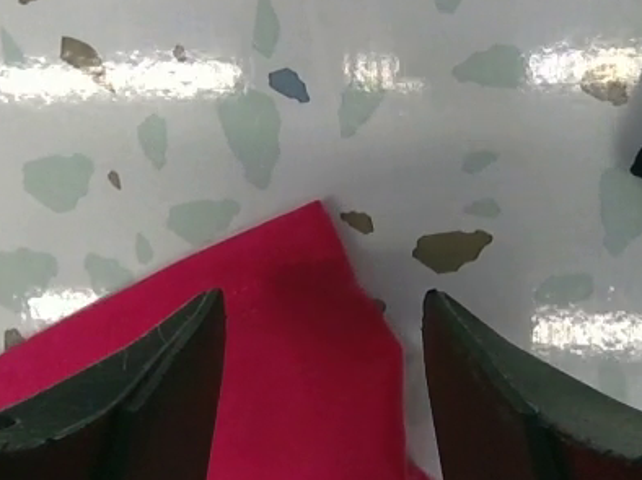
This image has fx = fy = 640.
As for the point at (167, 432) and the point at (450, 93), the farther away is the point at (450, 93).
The camera is separated from the point at (525, 148) by 0.150 m.
The point at (427, 422) appears at a camera distance of 0.173 m.
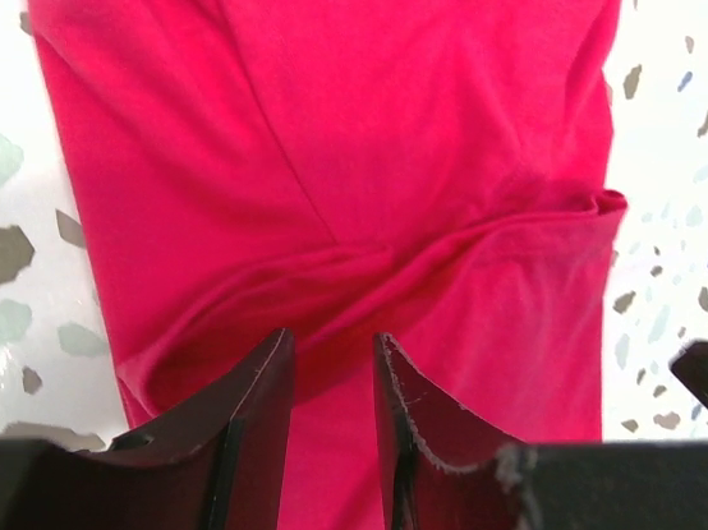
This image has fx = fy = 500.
As for the point at (263, 236) and the point at (280, 448), the farther away is the point at (263, 236).
The camera is separated from the point at (582, 372) by 0.252 m.
The point at (638, 272) appears at a camera distance of 0.282 m.
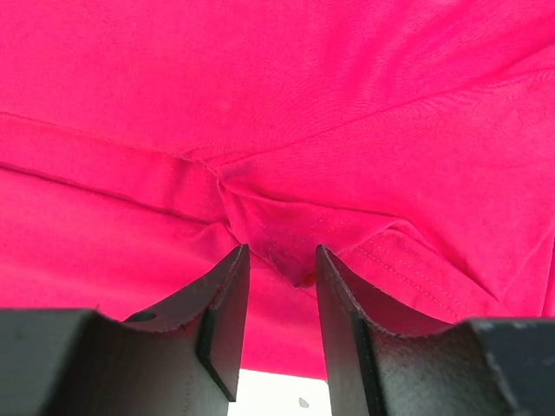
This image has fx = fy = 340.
As for the point at (227, 324) and the point at (392, 226), the farther away is the point at (392, 226).
The camera is separated from the point at (163, 121) by 0.157 m.
The point at (202, 342) appears at a camera distance of 0.068 m.
